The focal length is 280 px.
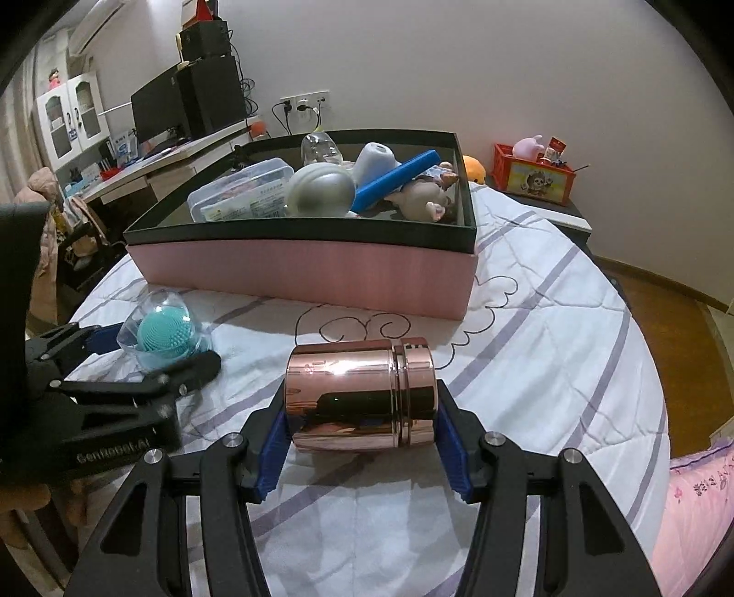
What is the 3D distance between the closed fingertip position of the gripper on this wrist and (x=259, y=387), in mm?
54

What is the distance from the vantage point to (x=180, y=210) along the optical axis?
236mm

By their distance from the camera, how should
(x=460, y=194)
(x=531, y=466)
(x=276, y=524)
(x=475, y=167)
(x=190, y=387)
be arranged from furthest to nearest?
(x=475, y=167), (x=460, y=194), (x=190, y=387), (x=276, y=524), (x=531, y=466)

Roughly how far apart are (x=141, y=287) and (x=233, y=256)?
14.1 cm

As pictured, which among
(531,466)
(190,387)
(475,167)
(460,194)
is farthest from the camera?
(475,167)

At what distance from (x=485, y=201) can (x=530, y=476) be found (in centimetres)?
25.3

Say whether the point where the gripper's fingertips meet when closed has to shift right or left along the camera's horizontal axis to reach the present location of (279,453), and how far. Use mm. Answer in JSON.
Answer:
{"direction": "left", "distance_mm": 28}

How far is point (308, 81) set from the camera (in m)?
0.91

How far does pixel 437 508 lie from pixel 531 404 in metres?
0.07

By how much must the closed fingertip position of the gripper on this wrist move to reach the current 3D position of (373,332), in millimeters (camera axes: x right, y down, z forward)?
(5, -27, 24)

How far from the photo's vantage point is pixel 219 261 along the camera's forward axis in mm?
168

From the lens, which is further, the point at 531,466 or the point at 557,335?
the point at 557,335

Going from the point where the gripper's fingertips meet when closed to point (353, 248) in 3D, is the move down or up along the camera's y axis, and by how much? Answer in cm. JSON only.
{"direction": "up", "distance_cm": 6.9}

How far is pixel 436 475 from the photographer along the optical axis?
0.10m

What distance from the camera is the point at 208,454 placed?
64mm

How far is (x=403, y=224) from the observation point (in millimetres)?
122

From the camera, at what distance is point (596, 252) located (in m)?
1.13

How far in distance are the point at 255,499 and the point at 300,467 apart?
0.163 feet

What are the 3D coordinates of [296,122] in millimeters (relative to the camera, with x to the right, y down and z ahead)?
(-300, -884, 1064)

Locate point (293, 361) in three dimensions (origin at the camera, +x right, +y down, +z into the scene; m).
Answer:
(-0.025, 0.017, 0.101)

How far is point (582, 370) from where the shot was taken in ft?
0.39

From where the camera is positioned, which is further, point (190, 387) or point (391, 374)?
point (190, 387)

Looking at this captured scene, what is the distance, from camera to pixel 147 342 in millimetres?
129

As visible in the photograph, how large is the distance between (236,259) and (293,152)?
23.2 cm

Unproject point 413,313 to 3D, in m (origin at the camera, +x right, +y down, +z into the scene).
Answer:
(0.030, 0.000, 0.158)

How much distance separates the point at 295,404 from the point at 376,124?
1.27 m

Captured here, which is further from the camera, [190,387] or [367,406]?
[190,387]
